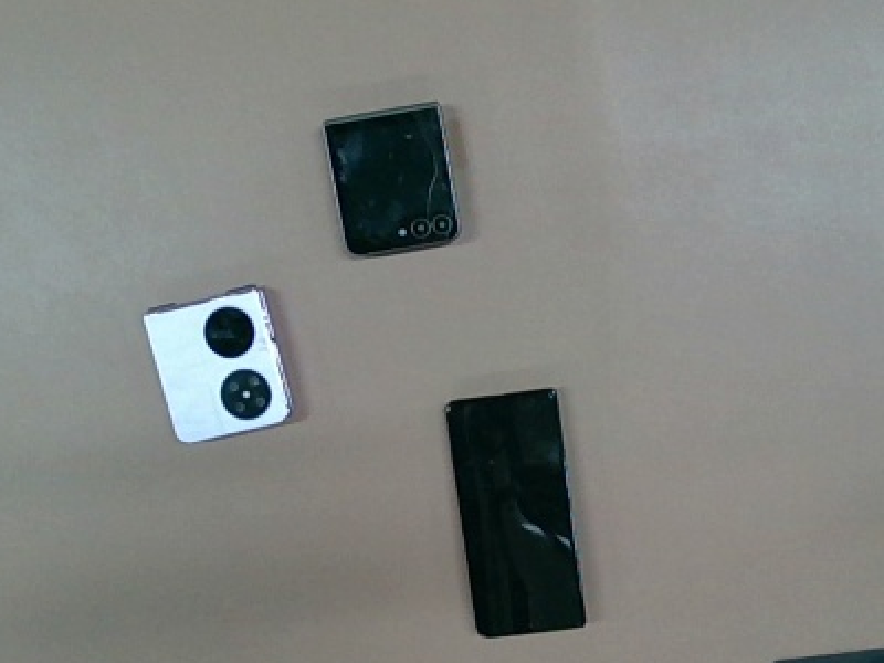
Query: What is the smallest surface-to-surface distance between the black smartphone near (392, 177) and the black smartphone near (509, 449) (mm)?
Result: approximately 97 millimeters
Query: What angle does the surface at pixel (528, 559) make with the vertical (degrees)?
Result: approximately 89 degrees
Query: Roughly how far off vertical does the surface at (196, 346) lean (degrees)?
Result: approximately 89 degrees
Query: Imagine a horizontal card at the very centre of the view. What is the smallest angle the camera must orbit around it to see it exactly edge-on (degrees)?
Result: approximately 83 degrees
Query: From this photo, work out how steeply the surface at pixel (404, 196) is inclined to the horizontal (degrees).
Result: approximately 2 degrees
